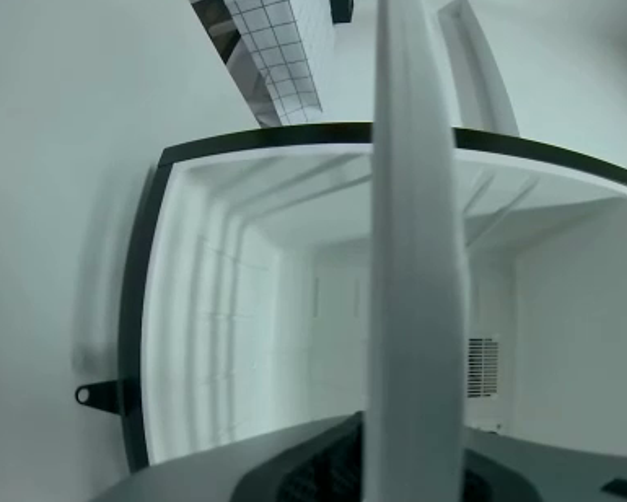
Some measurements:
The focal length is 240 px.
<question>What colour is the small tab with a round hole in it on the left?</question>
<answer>The tab is black.</answer>
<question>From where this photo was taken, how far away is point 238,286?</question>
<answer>around 11.4 inches</answer>
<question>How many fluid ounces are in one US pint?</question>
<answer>16 US fluid ounces</answer>
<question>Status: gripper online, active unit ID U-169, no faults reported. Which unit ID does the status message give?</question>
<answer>The status message gives the unit ID U-169.</answer>
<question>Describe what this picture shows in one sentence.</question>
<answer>A wrist or gripper camera looks into an empty, white, fridge-like compartment with ribbed walls and a dark rim, with a pale vertical bar across the front of the view.</answer>
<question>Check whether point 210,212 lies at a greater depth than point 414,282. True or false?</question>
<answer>true</answer>
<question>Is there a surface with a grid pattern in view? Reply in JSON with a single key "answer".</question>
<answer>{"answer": "yes"}</answer>
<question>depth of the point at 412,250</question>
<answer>around 2.7 inches</answer>
